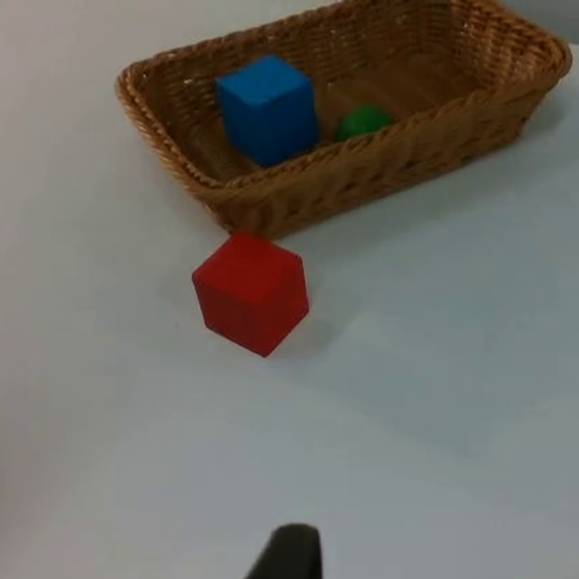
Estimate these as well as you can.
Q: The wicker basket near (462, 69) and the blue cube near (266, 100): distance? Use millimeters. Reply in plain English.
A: Straight-line distance, the wicker basket near (462, 69) to the blue cube near (266, 100): 197 millimeters.
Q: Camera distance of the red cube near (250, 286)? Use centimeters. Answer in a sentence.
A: The red cube near (250, 286) appears at a camera distance of 48.9 centimeters.
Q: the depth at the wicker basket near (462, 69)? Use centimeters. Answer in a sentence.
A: Along the camera's viewing axis, the wicker basket near (462, 69) is 69.8 centimeters out.
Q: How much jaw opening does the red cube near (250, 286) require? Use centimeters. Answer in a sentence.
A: From the image, the width of the red cube near (250, 286) is estimated at 7.2 centimeters.
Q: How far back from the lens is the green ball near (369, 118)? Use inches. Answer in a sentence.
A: The green ball near (369, 118) sits 23.5 inches from the camera.
